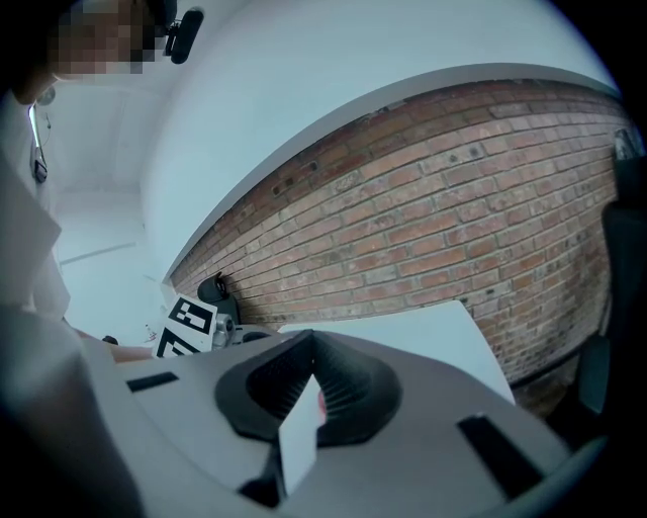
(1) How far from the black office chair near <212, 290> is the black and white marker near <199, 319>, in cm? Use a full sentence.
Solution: The distance from the black and white marker near <199, 319> to the black office chair near <212, 290> is 80.5 cm.
